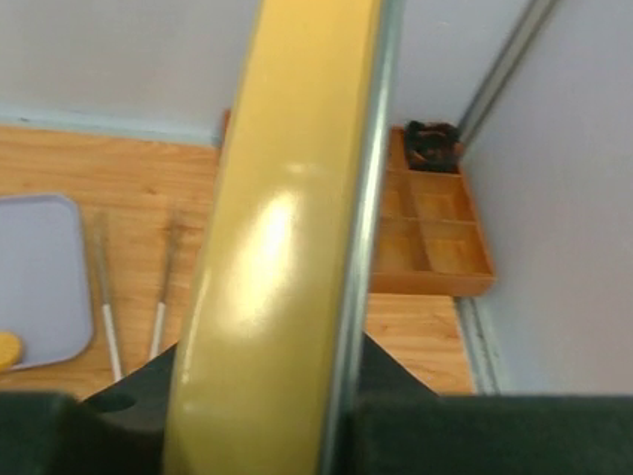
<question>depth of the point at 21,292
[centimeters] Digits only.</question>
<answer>71</answer>
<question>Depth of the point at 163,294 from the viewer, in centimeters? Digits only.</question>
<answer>75</answer>
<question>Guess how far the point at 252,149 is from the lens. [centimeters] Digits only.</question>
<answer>7</answer>
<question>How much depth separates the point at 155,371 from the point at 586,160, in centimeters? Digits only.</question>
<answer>62</answer>
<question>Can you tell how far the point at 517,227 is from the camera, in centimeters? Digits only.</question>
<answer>82</answer>
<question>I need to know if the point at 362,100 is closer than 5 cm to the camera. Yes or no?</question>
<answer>no</answer>
